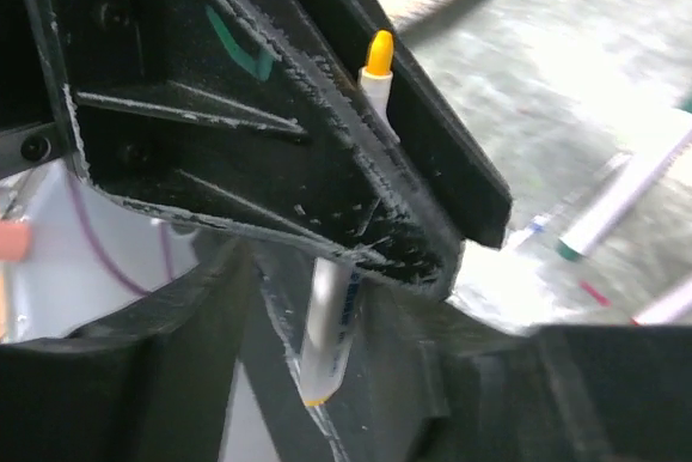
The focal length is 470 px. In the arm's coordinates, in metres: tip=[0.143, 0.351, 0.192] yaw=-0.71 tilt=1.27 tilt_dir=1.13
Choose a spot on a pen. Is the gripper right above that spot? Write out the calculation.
Pen: pixel (335, 298)
Spot straight below the gripper: (301, 246)
Error right in the picture ≈ 0.029 m
Error up in the picture ≈ -0.019 m
Picture right, in the arm's axes = (cos(yaw), sin(yaw)) = (cos(-0.71), sin(-0.71)) = (0.758, -0.652)
Picture up, in the arm's axes = (-sin(yaw), cos(yaw)) = (0.652, 0.758)
Move = error right * picture right + error up * picture up = 0.029 * (0.758, -0.652) + (-0.019) * (0.652, 0.758) = (0.010, -0.033) m
Target = tip + move = (0.143, 0.351) + (0.010, -0.033) = (0.153, 0.318) m
Distance to move = sqrt(0.010^2 + (-0.033)^2) = 0.034 m
Lined up (within 0.02 m)? 0.034 >= 0.02, so no
